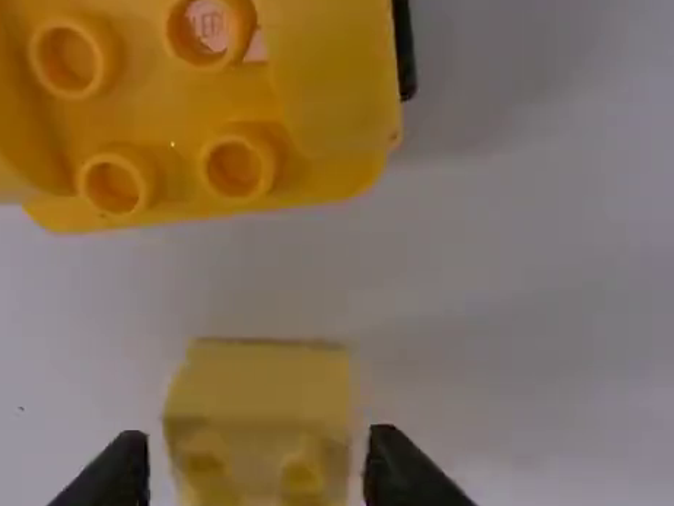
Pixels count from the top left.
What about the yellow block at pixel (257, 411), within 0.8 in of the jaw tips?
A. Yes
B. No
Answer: A.
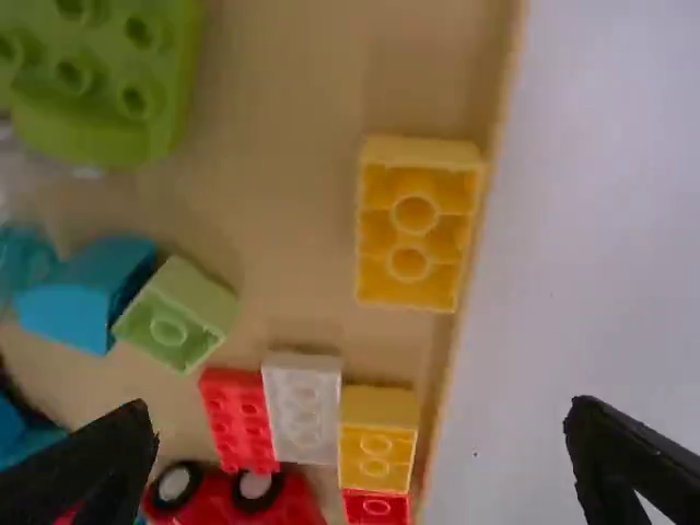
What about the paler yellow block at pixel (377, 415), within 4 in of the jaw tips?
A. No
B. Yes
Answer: B.
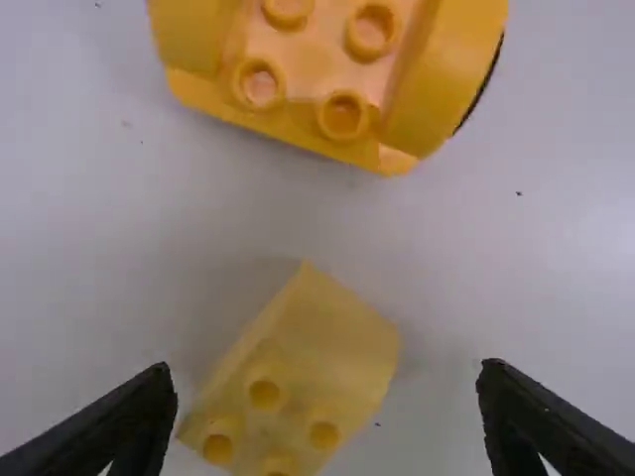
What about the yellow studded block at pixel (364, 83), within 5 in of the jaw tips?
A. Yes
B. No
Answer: A.
